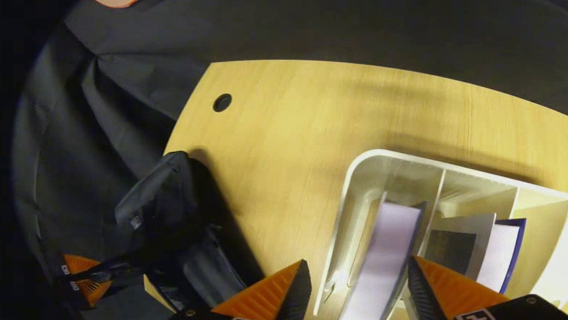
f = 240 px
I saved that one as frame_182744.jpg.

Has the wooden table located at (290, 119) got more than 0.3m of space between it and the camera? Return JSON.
{"answer": true}
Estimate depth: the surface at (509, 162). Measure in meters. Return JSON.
{"answer_m": 0.255}
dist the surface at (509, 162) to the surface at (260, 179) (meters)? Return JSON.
{"answer_m": 0.461}
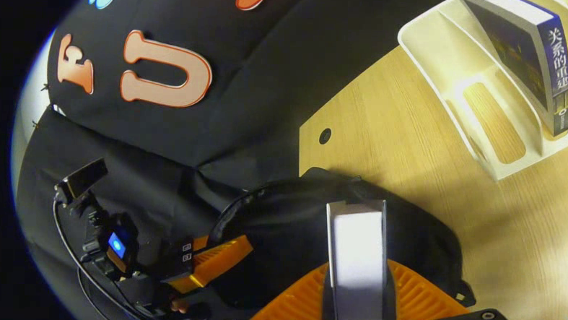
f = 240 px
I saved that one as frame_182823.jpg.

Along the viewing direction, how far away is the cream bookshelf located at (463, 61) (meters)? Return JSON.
{"answer_m": 0.265}
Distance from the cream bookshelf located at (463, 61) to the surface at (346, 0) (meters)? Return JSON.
{"answer_m": 0.293}
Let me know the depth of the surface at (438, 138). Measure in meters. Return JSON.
{"answer_m": 0.345}
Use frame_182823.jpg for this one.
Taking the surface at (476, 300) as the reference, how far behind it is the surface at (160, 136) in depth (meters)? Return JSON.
{"answer_m": 0.611}
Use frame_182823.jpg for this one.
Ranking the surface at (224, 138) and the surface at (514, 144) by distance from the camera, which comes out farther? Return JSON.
{"answer": "surface at (224, 138)"}
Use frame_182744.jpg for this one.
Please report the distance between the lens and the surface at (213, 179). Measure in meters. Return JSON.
{"answer_m": 0.474}
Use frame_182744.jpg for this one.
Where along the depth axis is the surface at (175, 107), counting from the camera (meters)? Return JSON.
{"answer_m": 0.828}
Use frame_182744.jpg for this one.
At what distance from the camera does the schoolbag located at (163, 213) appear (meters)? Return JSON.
{"answer_m": 0.415}
